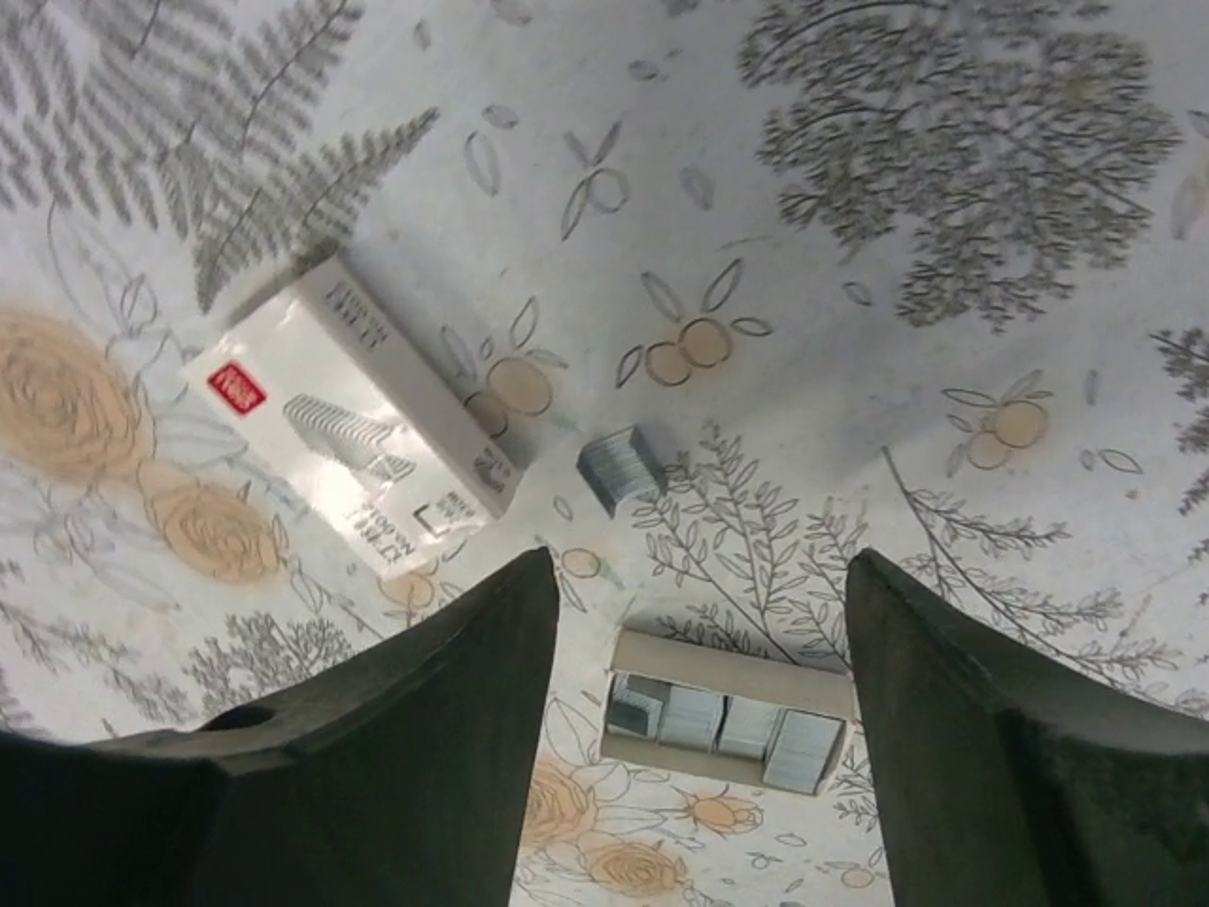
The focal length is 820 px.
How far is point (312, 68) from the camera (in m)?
0.13
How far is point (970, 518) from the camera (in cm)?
16.6
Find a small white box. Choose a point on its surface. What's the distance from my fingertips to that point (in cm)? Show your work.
Where the fingertips would meet: at (698, 563), depth ≈ 14.9 cm
Small white box: at (320, 382), depth ≈ 14.0 cm
Ahead = object depth − fingertip depth = 14.0 − 14.9 = -0.9 cm
Right of the fingertips ≈ -6.5 cm
Down from the fingertips ≈ -3.2 cm
Total distance = √(ahead² + right² + down²) = √((-0.9)² + (-6.5)² + (-3.2)²) = 7.3 cm
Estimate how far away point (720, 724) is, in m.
0.19
